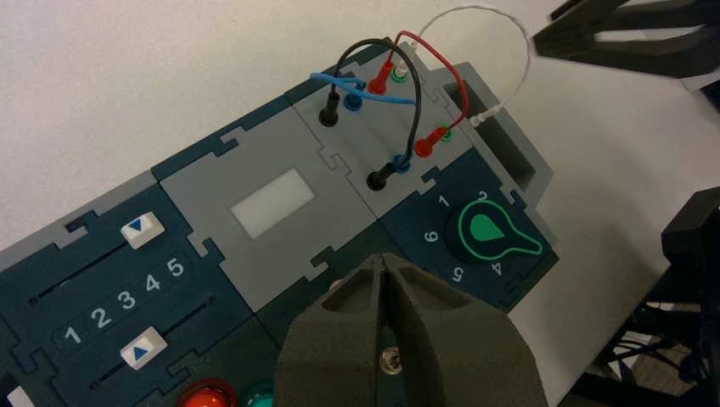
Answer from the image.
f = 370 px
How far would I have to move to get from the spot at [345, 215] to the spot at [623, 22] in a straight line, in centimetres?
19.5 cm
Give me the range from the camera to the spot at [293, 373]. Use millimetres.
70 mm
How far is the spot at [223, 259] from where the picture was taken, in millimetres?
223 mm
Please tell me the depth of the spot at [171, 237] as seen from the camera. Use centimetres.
21.9 cm
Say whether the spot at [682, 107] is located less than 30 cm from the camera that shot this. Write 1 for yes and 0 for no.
0
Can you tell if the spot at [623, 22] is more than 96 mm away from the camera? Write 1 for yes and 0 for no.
1
